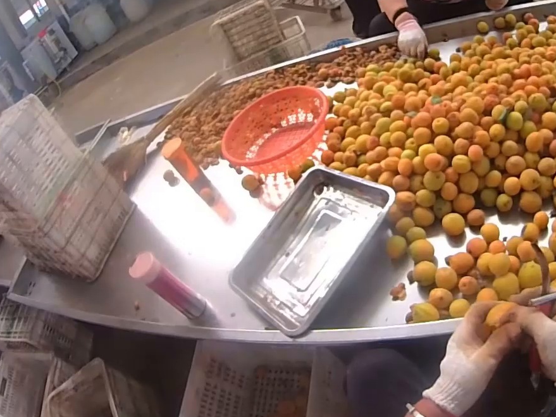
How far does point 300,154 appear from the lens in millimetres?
974

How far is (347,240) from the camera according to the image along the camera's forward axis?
783mm

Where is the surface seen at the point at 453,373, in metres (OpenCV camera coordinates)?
(0.184, 0.194, 0.377)

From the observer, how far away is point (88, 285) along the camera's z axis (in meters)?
1.189

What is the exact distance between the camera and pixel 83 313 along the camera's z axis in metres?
1.039

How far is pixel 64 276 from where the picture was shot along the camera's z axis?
127.5 centimetres

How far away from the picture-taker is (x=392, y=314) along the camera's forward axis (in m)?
0.671

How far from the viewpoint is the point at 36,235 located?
3.375ft

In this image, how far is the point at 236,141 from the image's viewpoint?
46.44 inches

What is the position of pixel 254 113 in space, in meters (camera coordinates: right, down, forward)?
(-0.081, -0.302, 1.220)

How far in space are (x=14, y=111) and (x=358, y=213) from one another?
102.3 cm

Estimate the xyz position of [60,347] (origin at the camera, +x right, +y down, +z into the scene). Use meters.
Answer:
(-0.923, 0.603, 1.355)

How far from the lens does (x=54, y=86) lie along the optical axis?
4755 millimetres
